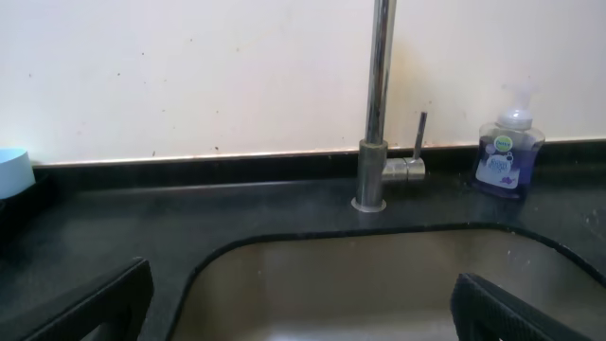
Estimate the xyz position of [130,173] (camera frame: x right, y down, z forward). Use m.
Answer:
(-0.289, 0.000, 0.520)

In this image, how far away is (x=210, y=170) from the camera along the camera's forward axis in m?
0.53

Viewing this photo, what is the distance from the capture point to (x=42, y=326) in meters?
0.06

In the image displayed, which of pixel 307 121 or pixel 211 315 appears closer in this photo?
pixel 211 315

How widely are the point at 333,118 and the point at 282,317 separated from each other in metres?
0.32

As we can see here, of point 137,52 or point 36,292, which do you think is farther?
point 137,52

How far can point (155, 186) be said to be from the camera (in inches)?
20.96

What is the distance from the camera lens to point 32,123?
0.49 m

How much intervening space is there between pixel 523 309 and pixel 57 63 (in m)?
0.60

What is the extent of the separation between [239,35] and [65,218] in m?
0.37

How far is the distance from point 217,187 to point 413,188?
0.33 meters

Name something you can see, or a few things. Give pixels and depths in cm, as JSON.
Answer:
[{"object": "soap dispenser", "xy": [508, 155], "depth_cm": 48.7}, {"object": "faucet", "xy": [376, 104], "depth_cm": 41.3}]

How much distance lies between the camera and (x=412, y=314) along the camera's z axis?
0.41 m

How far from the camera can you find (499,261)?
41.2 cm

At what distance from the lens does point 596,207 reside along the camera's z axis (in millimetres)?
451

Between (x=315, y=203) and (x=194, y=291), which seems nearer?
(x=194, y=291)

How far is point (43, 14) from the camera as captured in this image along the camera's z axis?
1.411ft

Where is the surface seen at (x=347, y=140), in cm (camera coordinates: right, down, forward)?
(8.1, -5.8, 54.4)
